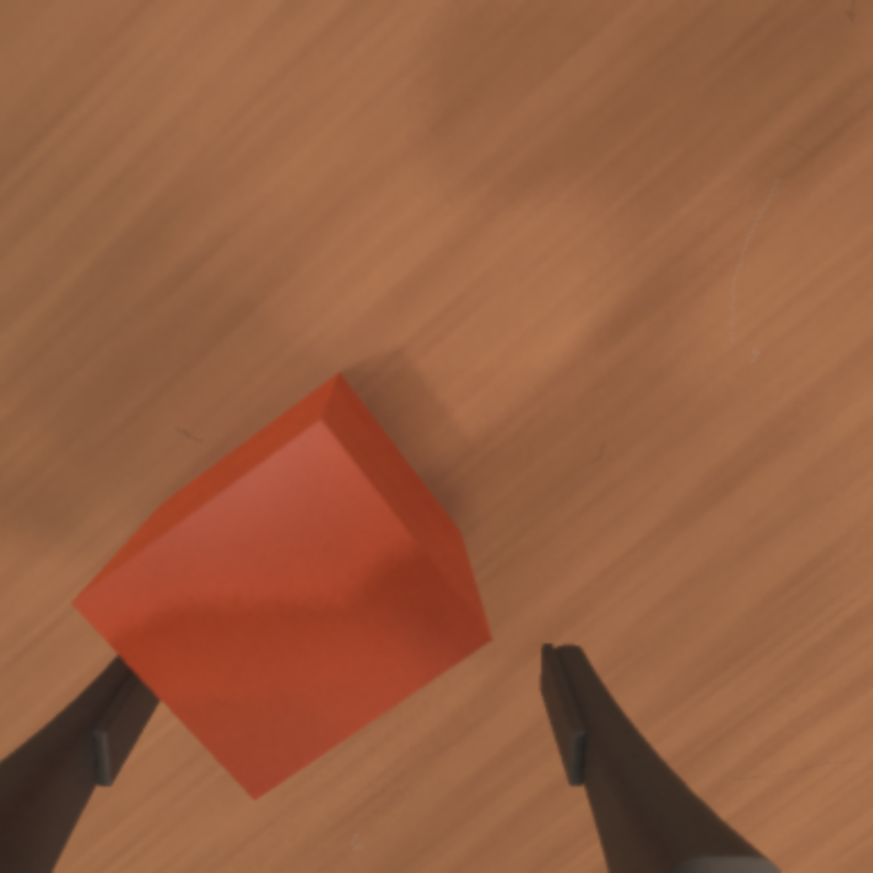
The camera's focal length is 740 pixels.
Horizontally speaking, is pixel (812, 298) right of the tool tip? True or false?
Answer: true
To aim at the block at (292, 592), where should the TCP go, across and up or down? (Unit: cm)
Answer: left by 0.7 cm, up by 2.3 cm
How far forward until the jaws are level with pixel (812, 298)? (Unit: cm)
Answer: around 2.9 cm
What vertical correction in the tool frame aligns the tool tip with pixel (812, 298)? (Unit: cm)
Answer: up by 6.2 cm
